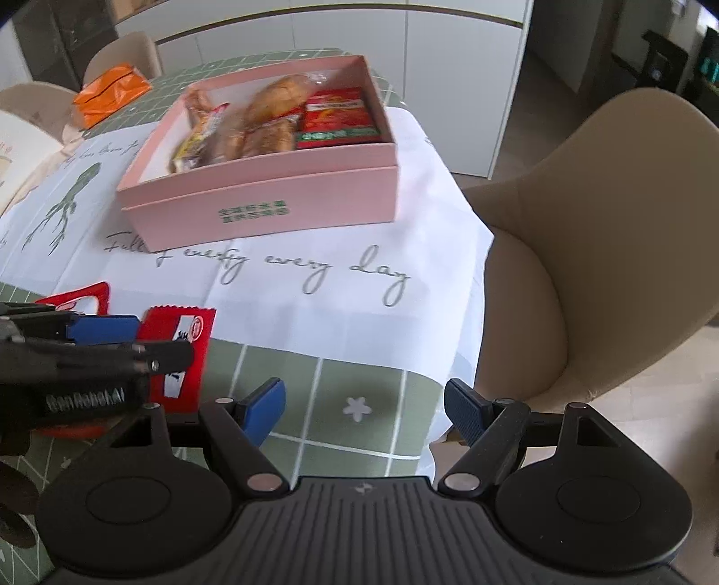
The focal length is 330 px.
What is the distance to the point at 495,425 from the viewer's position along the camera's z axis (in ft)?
0.27

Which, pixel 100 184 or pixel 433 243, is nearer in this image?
pixel 433 243

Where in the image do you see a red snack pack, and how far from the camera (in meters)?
(335,119), 0.251 meters

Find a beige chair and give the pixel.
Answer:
[584, 225]

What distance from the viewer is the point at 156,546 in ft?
0.11

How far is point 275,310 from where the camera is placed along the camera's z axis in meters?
0.20

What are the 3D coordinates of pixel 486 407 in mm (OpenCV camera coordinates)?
(40, 34, 100)

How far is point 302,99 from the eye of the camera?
0.26m

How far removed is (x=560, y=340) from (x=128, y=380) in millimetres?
646

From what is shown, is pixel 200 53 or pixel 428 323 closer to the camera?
pixel 428 323

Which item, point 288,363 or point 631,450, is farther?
point 288,363

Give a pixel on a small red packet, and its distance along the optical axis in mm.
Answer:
(197, 360), 184 mm

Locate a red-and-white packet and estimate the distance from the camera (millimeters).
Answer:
(86,302), 199 millimeters

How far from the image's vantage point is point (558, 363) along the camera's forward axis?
533mm

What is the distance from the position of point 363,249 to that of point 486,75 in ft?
3.94

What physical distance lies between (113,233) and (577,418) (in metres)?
0.36

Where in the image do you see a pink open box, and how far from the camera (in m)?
[270, 198], 0.206 m

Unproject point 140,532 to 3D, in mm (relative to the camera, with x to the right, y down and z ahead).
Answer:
(-35, 36, 34)

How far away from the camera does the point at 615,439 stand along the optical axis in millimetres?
61

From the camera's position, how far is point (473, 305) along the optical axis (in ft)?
0.81

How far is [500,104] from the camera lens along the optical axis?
1.08 m

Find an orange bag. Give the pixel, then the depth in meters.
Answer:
(113, 92), 0.408 meters

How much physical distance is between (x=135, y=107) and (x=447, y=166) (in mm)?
1296
